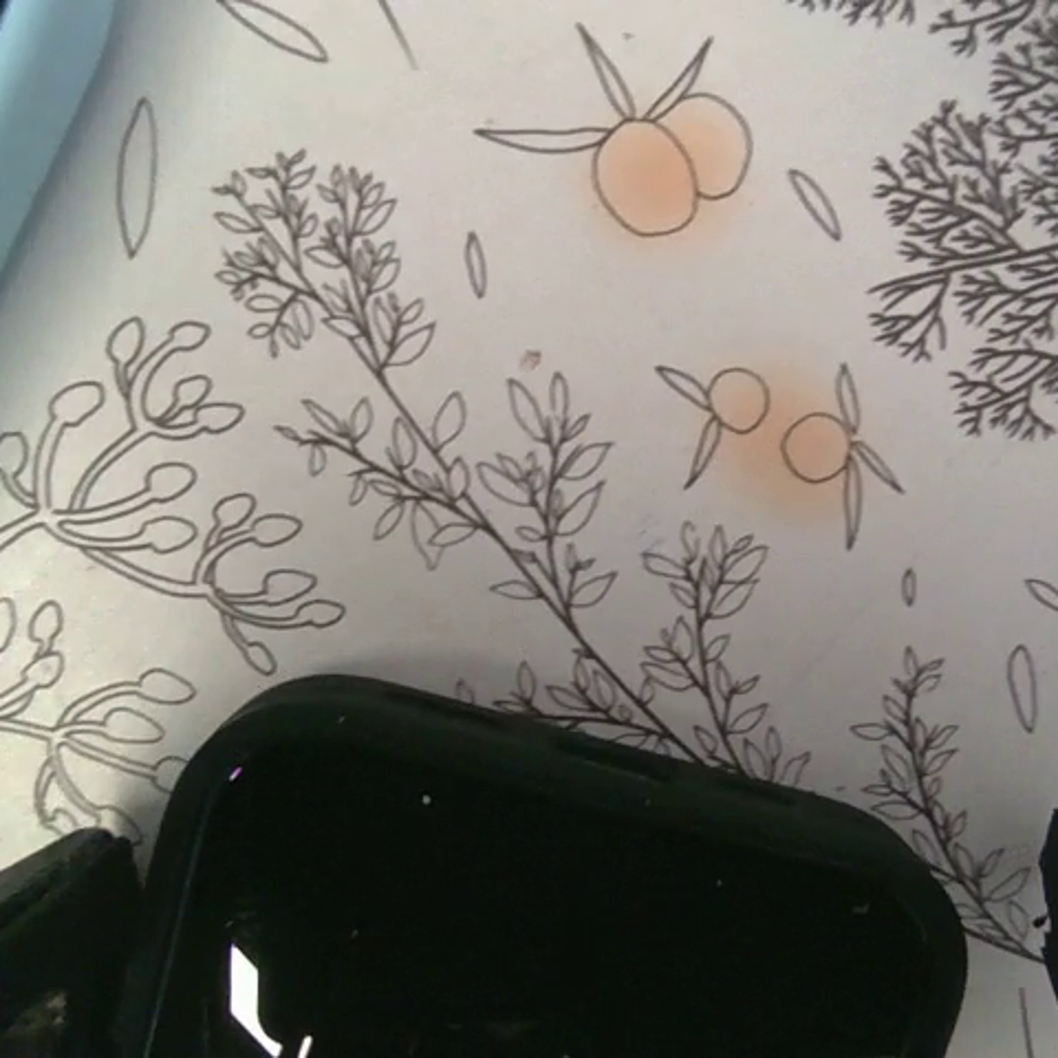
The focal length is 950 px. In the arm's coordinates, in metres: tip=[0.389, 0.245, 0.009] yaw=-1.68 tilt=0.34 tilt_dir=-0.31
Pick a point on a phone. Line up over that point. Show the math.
Phone: pixel (463, 882)
Where the gripper would land: (600, 874)
Error right in the image ≈ -0.014 m
Error up in the image ≈ 0.000 m
Image right, in the arm's axes = (cos(yaw), sin(yaw)) = (cos(-1.68), sin(-1.68)) = (-0.109, -0.994)
Image up, in the arm's axes = (-sin(yaw), cos(yaw)) = (0.994, -0.109)
Move = error right × image right + error up × image up = -0.014 × (-0.109, -0.994) + 0.000 × (0.994, -0.109) = (0.002, 0.014) m
Goal = tip + move = (0.389, 0.245) + (0.002, 0.014) = (0.391, 0.259) m
Length of the move = √(0.002² + 0.014²) = 0.014 m
Lined up already (within 0.02 m)? 0.014 < 0.02, so yes
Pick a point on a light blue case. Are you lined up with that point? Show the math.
Light blue case: pixel (42, 56)
Where the gripper would land: (600, 874)
Error right in the image ≈ -0.046 m
Error up in the image ≈ 0.075 m
Image right, in the arm's axes = (cos(yaw), sin(yaw)) = (cos(-1.68), sin(-1.68)) = (-0.109, -0.994)
Image up, in the arm's axes = (-sin(yaw), cos(yaw)) = (0.994, -0.109)
Move = error right × image right + error up × image up = -0.046 × (-0.109, -0.994) + 0.075 × (0.994, -0.109) = (0.080, 0.038) m
Goal = tip + move = (0.389, 0.245) + (0.080, 0.038) = (0.469, 0.283) m
Length of the move = √(0.080² + 0.038²) = 0.089 m
Lined up (within 0.02 m)? 0.089 ≥ 0.02, so no
